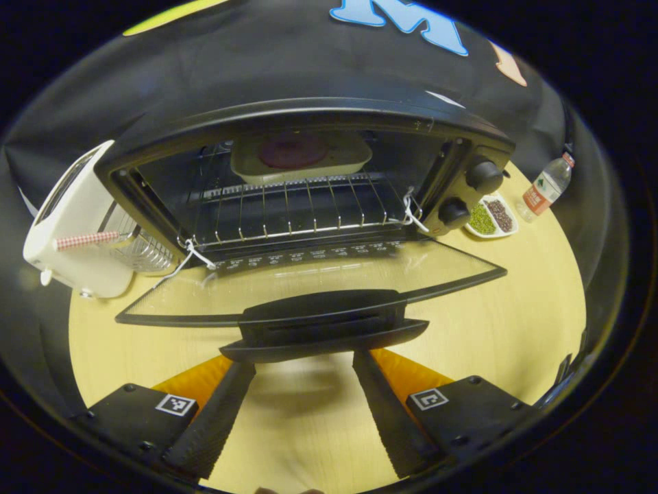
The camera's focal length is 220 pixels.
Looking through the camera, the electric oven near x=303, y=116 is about 10.2 centimetres away.
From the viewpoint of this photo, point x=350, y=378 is 18.5 centimetres away.
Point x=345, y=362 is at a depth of 19.5 centimetres.
